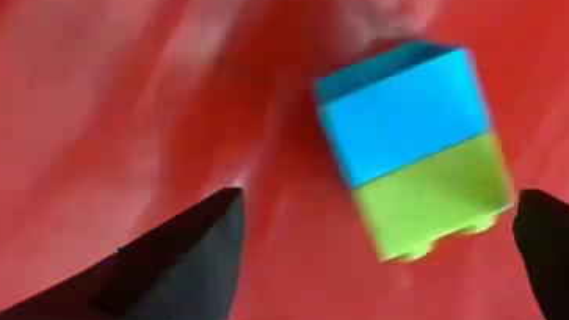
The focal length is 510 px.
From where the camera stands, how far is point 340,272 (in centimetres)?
14.9

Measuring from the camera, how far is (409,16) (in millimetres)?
128

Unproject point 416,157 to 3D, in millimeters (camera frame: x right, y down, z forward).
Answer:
(29, -1, 107)

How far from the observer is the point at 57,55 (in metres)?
0.129

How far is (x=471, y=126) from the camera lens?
106 mm

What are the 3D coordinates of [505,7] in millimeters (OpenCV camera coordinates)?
(60, -41, 129)

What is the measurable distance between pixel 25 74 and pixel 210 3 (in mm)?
49

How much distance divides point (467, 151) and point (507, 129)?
0.040 m

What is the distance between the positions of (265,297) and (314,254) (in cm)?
1.9

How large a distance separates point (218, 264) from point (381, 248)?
3.9 cm

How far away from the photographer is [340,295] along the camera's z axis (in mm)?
151

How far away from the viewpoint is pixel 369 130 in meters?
0.106

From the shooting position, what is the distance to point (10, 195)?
141 millimetres

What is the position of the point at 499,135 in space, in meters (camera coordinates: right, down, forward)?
(0.061, -0.007, 0.139)

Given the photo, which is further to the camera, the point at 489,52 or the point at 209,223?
the point at 489,52

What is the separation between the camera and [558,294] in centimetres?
8.6

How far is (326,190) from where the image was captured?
142 mm

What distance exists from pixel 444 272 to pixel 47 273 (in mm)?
112

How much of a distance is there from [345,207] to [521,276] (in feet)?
0.197

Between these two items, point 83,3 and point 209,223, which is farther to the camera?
point 83,3
